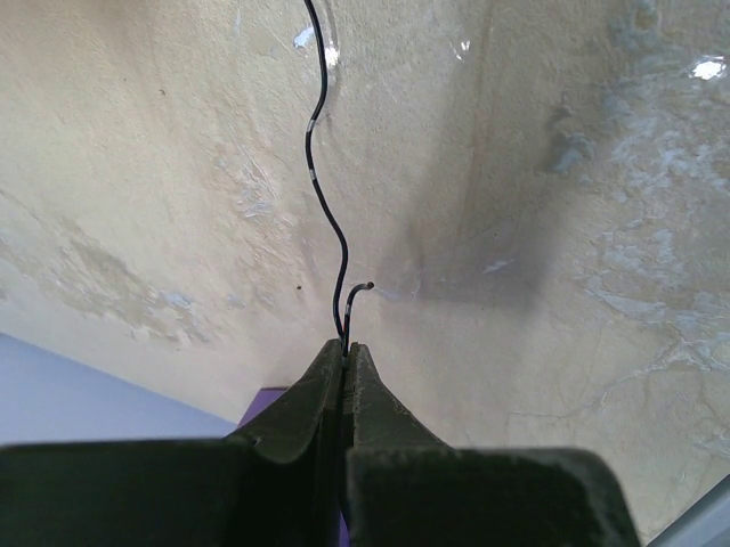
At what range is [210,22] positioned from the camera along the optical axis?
0.378ft

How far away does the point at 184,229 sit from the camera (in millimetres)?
188

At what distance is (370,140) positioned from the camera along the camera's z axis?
0.122 metres

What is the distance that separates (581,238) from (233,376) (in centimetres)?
23.3

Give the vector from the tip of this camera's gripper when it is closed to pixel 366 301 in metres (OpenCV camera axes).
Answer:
(0.006, -0.015, 0.025)

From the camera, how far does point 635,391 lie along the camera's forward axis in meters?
0.150

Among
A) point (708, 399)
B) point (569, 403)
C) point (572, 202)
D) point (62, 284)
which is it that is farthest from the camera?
point (62, 284)

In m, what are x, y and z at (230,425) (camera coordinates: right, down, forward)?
(-0.126, 0.133, 0.395)

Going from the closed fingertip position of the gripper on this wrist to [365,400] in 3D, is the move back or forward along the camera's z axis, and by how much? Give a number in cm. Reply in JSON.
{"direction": "back", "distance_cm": 5.5}

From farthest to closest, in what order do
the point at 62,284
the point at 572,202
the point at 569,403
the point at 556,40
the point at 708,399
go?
the point at 62,284 > the point at 569,403 > the point at 708,399 > the point at 572,202 > the point at 556,40

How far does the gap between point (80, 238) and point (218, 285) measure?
89mm

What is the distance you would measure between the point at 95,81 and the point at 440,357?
15.9cm

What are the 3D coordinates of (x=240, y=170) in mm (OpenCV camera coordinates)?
(-45, -36, 150)

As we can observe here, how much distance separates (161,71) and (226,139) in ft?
0.087

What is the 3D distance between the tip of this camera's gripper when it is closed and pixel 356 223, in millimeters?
42

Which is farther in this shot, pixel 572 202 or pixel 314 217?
pixel 314 217

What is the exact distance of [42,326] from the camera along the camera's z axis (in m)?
0.380

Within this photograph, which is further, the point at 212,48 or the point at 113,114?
the point at 113,114

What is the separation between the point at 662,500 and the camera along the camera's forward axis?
19.0 cm

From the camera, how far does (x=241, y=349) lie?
0.819 feet

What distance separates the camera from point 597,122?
0.314ft

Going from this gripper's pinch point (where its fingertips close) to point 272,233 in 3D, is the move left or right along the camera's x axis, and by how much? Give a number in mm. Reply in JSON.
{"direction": "left", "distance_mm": 29}

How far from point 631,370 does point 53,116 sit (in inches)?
9.00

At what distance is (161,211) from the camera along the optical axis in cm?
18.5

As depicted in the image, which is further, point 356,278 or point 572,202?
point 356,278

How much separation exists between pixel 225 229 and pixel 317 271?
0.135 ft

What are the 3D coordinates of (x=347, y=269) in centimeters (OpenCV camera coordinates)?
(-0.9, -0.3, 16.4)
